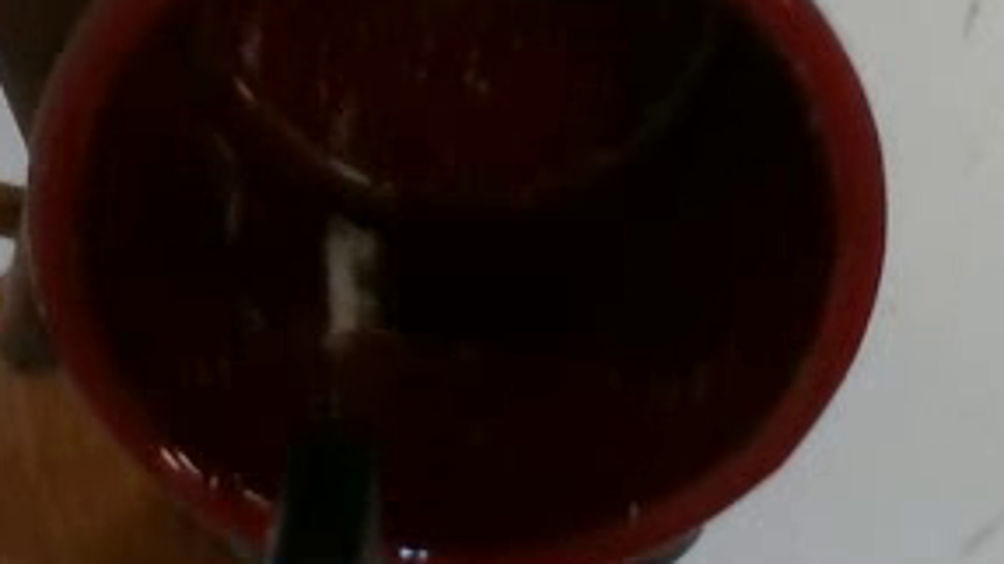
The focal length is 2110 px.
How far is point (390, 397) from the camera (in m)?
0.292
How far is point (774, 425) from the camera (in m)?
0.259
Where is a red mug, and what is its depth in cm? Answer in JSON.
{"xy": [449, 145], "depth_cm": 32.2}
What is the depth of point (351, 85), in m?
0.318
